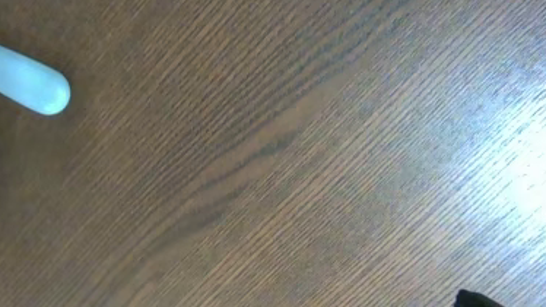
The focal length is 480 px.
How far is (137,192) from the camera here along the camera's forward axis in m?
0.231

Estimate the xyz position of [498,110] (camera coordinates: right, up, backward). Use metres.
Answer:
(0.103, 0.020, -0.238)

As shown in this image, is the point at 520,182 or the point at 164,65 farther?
the point at 520,182

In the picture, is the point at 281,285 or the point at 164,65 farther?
the point at 281,285

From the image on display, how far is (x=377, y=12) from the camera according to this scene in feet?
0.736

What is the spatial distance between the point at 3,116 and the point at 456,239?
0.762ft

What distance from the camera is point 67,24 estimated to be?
21.3 cm

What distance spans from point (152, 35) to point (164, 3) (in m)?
0.016

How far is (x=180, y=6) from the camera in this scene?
216mm

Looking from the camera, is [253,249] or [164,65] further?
[253,249]

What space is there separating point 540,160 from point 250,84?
14.2 centimetres

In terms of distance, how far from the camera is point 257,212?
0.782ft

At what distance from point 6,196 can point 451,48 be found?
22.8 cm

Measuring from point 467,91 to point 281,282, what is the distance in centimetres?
12.8

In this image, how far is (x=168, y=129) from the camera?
8.91 inches

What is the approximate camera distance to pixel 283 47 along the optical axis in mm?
224

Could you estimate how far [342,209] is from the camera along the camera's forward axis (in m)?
0.242

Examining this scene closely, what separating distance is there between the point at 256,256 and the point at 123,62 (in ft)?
0.384

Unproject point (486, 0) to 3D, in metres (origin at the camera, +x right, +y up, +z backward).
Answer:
(0.094, 0.069, -0.227)

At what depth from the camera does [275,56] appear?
0.224 meters

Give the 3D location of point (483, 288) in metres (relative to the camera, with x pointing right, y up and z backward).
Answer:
(0.104, -0.068, -0.256)
